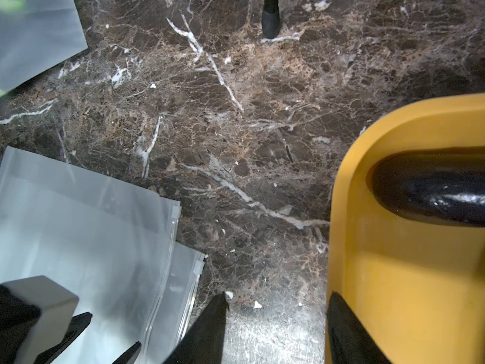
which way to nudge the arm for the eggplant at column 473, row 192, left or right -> Right
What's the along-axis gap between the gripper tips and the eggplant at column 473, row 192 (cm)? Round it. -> About 4 centimetres
